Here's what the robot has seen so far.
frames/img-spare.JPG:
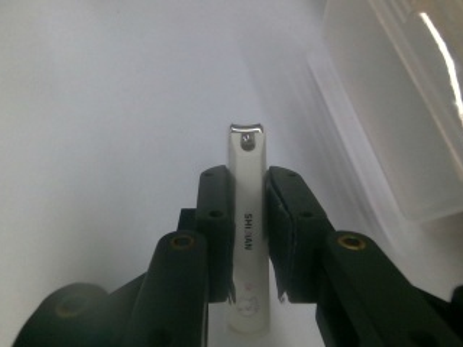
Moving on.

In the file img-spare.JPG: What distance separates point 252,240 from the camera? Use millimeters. Approximately 86mm.
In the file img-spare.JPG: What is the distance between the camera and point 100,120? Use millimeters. Estimated at 193mm.
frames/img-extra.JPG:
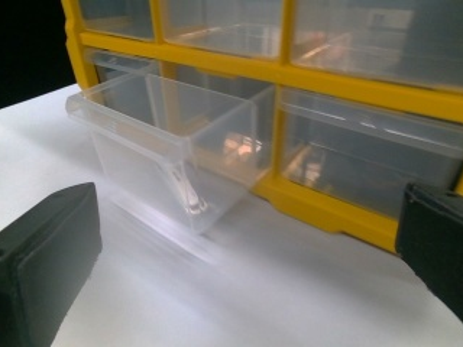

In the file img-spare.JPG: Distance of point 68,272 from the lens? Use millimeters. Looks like 164mm.
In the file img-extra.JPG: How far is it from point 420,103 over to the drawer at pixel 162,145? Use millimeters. Close to 142mm.
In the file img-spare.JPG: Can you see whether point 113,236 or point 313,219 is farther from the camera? Point 113,236 is deeper.
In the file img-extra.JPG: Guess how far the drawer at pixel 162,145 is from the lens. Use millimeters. I'd estimate 175mm.
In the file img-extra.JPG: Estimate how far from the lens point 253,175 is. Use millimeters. Around 252mm.
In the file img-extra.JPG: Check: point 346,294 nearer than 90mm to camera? No
